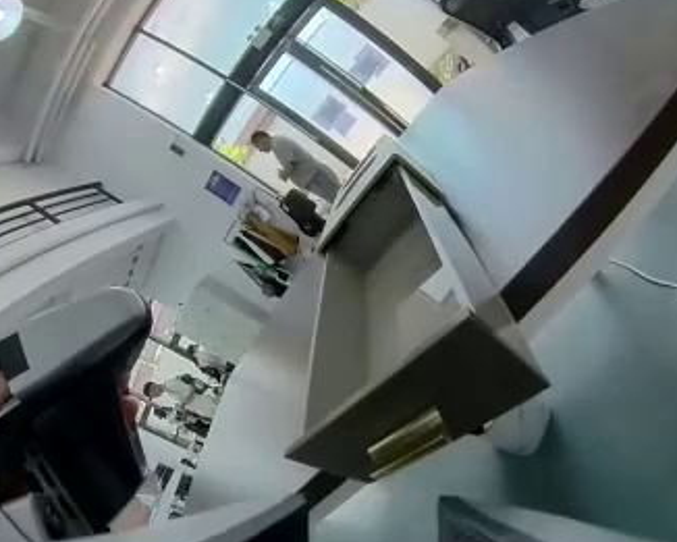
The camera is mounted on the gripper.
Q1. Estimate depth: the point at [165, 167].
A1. 13.5 feet.

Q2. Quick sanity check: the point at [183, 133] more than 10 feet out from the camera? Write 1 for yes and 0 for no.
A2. 1

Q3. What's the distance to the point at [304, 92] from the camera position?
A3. 13.9 feet.

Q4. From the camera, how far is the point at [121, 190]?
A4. 13.5 feet.

